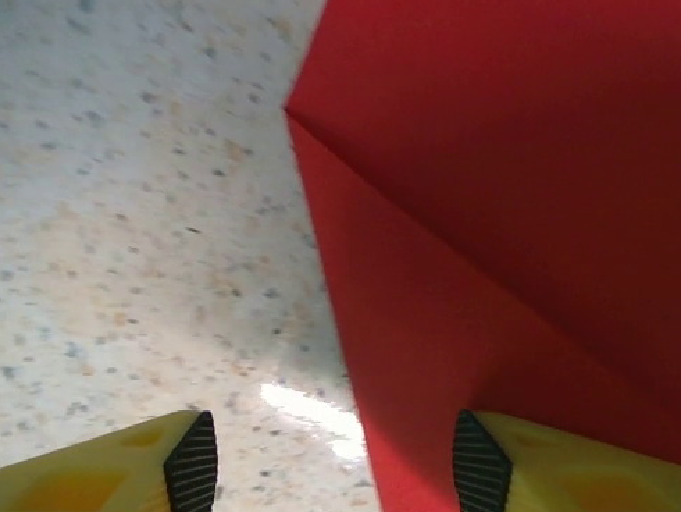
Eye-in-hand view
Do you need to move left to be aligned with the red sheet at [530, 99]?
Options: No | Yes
No
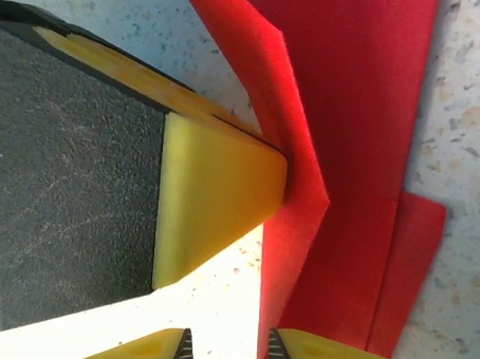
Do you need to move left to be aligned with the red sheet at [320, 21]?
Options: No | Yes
No
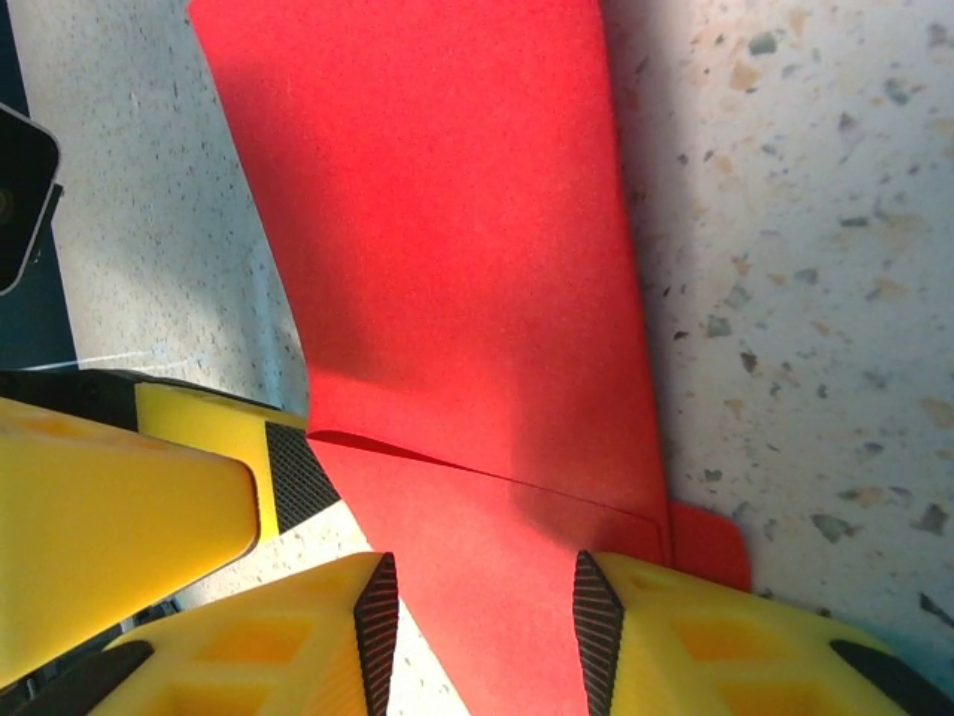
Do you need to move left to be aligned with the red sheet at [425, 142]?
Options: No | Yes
Yes
